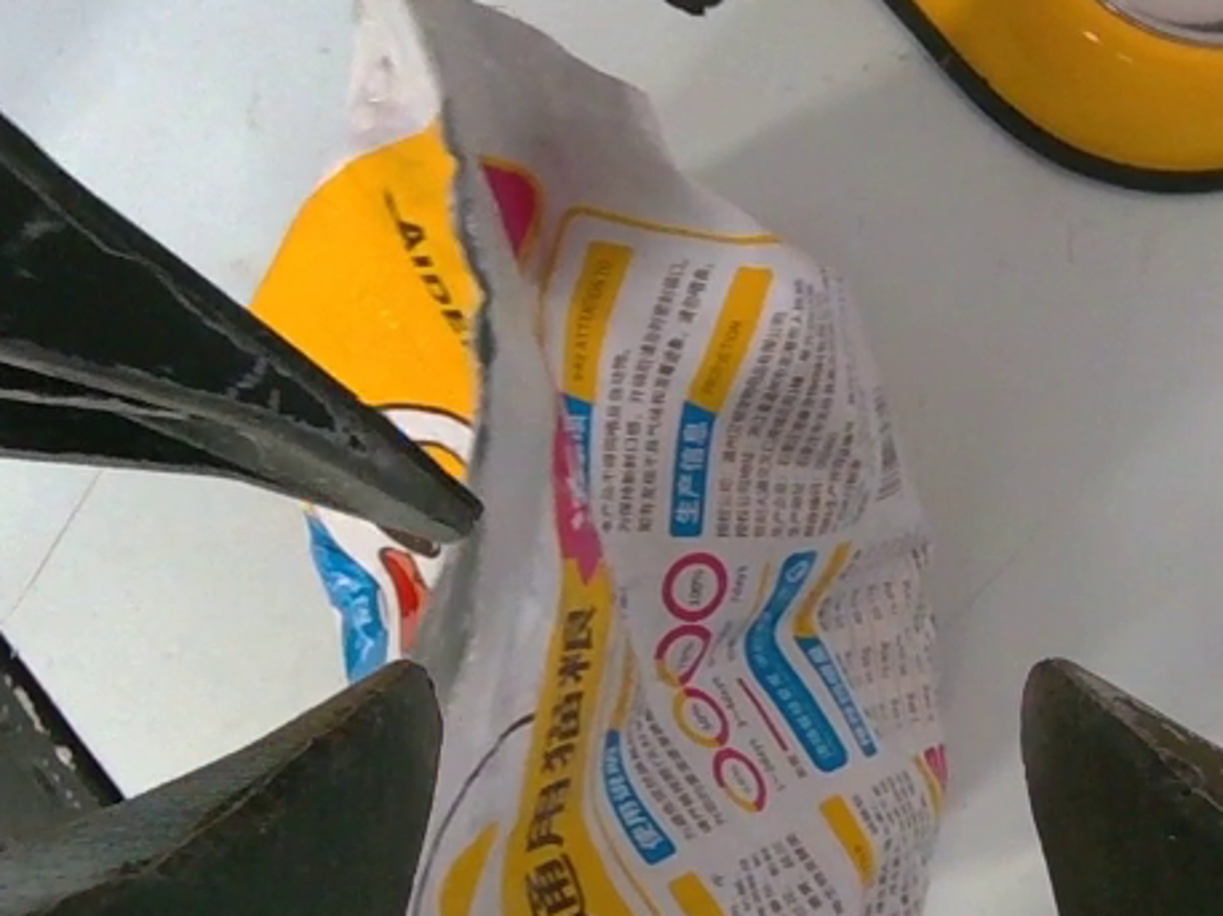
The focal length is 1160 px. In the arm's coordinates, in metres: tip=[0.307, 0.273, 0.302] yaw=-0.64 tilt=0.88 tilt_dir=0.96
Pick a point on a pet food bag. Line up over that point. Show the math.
Pet food bag: at (666, 631)
Where the gripper would land: (749, 607)
Error right in the picture ~ -0.021 m
Error up in the picture ~ -0.006 m
Picture right, in the arm's axes = (cos(yaw), sin(yaw)) = (cos(-0.64), sin(-0.64)) = (0.802, -0.597)
Picture up, in the arm's axes = (-sin(yaw), cos(yaw)) = (0.597, 0.802)
Move = error right * picture right + error up * picture up = -0.021 * (0.802, -0.597) + (-0.006) * (0.597, 0.802) = (-0.020, 0.008) m
Goal = tip + move = (0.307, 0.273) + (-0.020, 0.008) = (0.287, 0.281) m
Length of the move = sqrt((-0.020)**2 + 0.008**2) = 0.022 m
Lined up before the move (within 0.02 m)? 0.022 >= 0.02, so no
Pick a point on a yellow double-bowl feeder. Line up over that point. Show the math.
Yellow double-bowl feeder: at (1178, 38)
Where the gripper would land: (749, 607)
Error right in the picture ~ 0.146 m
Error up in the picture ~ 0.189 m
Picture right, in the arm's axes = (cos(yaw), sin(yaw)) = (cos(-0.64), sin(-0.64)) = (0.802, -0.597)
Picture up, in the arm's axes = (-sin(yaw), cos(yaw)) = (0.597, 0.802)
Move = error right * picture right + error up * picture up = 0.146 * (0.802, -0.597) + 0.189 * (0.597, 0.802) = (0.230, 0.064) m
Goal = tip + move = (0.307, 0.273) + (0.230, 0.064) = (0.537, 0.337) m
Length of the move = sqrt(0.230**2 + 0.064**2) = 0.239 m
Lined up before the move (within 0.02 m)? 0.239 >= 0.02, so no
